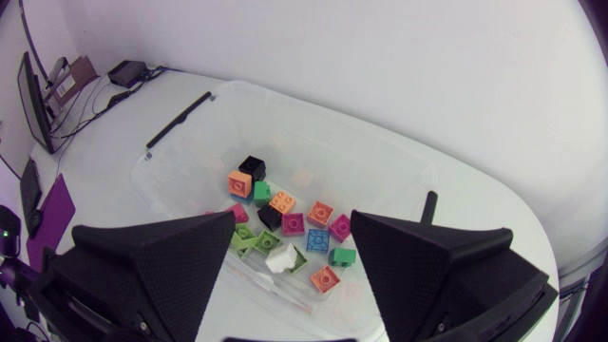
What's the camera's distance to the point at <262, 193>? 33.1 centimetres
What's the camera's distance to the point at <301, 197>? 35.7 centimetres
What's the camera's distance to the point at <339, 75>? 43.3 centimetres
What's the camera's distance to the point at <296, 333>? 23.1 centimetres
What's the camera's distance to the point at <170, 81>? 61.7 centimetres
